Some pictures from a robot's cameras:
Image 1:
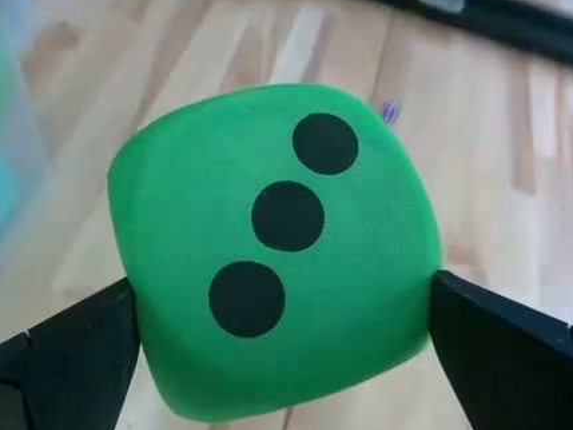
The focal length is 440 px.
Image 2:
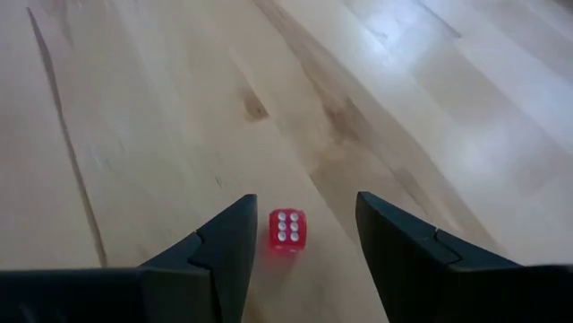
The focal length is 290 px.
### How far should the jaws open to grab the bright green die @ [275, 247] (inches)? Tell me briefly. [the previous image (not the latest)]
Around 2.9 in, I'd say.

